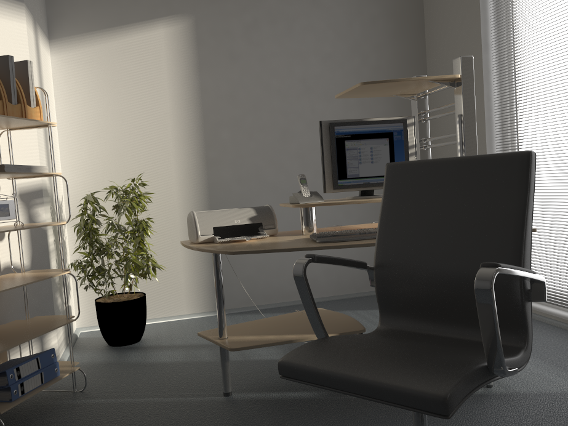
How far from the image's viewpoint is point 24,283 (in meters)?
2.47

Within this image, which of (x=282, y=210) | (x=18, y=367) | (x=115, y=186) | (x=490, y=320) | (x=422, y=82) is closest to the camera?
(x=490, y=320)

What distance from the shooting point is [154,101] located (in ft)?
13.6

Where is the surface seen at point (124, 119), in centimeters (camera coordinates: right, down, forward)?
(-119, -70, 411)

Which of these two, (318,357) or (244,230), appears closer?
(318,357)

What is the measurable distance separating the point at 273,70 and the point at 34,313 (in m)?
2.50

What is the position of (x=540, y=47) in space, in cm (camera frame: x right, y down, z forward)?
(163, -105, 346)

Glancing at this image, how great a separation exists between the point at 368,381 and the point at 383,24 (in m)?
3.90

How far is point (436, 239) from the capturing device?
1.67 meters

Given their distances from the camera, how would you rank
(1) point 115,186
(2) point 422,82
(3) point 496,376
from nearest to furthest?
(3) point 496,376 < (2) point 422,82 < (1) point 115,186

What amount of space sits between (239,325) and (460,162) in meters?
1.56

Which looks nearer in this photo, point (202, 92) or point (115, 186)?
point (115, 186)

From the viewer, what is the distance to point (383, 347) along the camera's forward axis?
4.79 ft

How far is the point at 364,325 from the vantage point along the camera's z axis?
145 inches

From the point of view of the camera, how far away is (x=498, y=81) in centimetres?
395

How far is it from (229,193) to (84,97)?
128cm

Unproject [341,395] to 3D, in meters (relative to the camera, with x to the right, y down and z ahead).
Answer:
(0.27, 0.85, 2.53)

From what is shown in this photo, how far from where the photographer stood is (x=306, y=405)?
244 cm

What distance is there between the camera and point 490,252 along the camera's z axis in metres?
1.55

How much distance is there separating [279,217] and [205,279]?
771 mm

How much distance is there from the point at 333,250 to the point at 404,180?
2.77 m

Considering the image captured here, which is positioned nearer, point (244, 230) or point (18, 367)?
point (18, 367)

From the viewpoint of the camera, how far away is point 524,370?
105 inches
